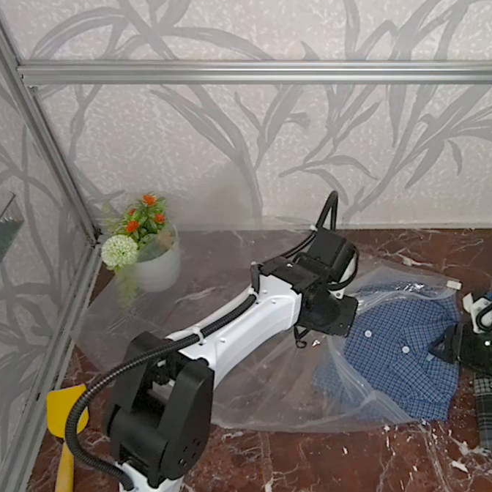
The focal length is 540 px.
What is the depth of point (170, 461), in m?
0.516
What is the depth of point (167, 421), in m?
0.517
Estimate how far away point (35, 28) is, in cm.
91.2
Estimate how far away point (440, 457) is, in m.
0.894
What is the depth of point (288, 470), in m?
0.881
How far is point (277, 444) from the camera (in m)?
0.914
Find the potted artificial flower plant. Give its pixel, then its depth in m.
(145, 254), 1.007 m
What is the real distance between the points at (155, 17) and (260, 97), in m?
0.222
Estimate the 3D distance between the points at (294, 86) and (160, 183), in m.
0.379
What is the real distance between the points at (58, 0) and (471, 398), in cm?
96.7
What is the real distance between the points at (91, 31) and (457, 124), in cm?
68.6
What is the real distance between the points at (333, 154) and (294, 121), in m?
0.112
